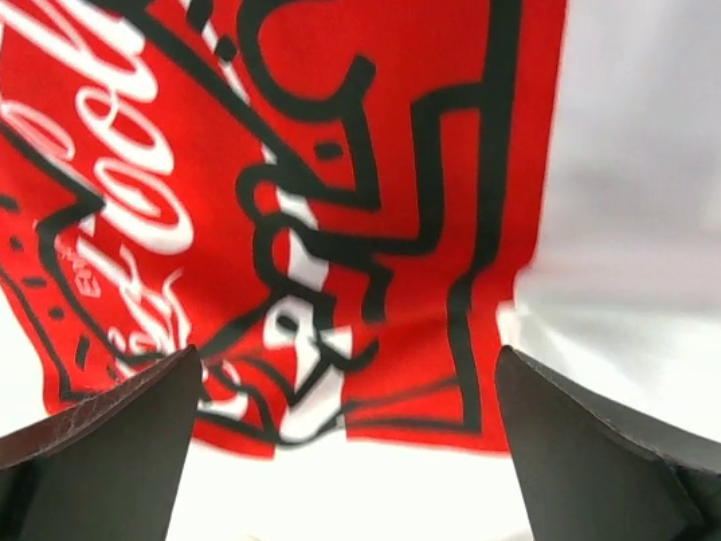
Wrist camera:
Taking depth into account, the spot at pixel (x=646, y=497) and the spot at pixel (x=11, y=120) are 24 cm apart.
Judging by eye, the spot at pixel (x=514, y=442) is 13 cm from the camera.
Ranking the spot at pixel (x=492, y=208) and the spot at pixel (x=646, y=497) by depth, the farther comes out as the spot at pixel (x=492, y=208).
The range from the camera to the spot at pixel (x=548, y=100) is 13 cm.
Comparing the spot at pixel (x=600, y=180) and the spot at pixel (x=478, y=508), the more distant object is the spot at pixel (x=478, y=508).
